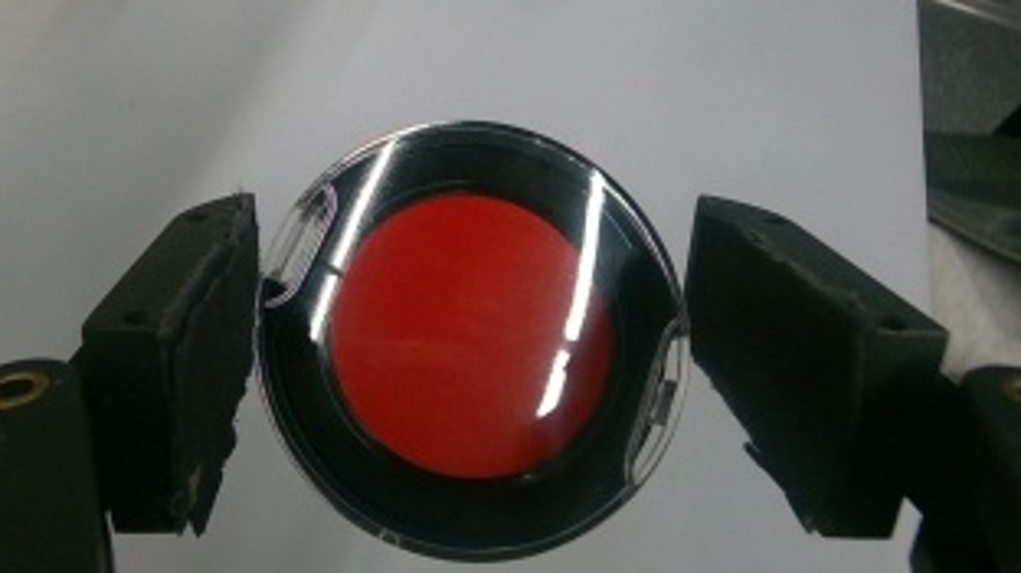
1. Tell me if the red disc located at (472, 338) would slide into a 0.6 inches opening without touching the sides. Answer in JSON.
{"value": false}
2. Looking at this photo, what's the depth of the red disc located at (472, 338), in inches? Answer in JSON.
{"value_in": 3.3}
